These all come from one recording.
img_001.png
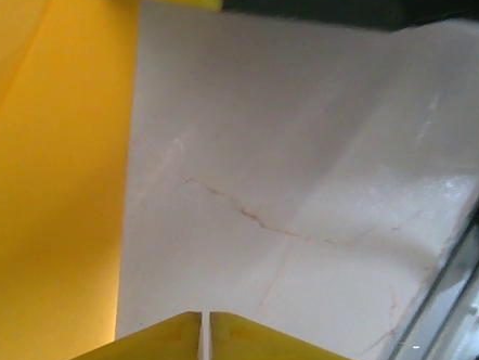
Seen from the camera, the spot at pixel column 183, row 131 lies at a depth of 12.5 cm.
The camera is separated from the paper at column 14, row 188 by 9.9 cm.
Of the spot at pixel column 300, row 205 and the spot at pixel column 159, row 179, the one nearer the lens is the spot at pixel column 159, row 179.
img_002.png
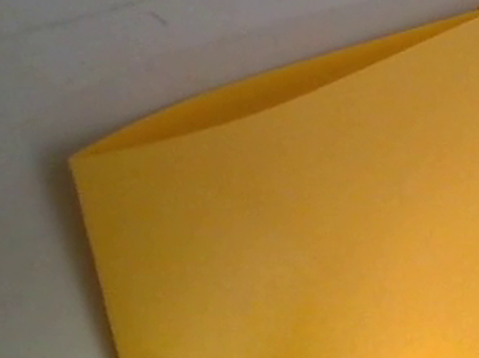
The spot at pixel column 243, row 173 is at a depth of 6.7 cm.
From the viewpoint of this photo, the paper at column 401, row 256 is 8.6 cm away.
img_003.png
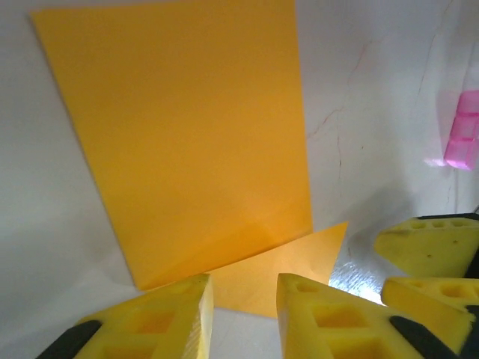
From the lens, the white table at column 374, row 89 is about 20.6 cm away.
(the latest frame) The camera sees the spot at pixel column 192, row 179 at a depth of 12.2 cm.
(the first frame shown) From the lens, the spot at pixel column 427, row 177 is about 21.0 cm away.
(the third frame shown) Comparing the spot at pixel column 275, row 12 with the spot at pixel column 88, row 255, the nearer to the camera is the spot at pixel column 88, row 255.
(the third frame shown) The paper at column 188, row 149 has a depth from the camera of 11.9 cm.
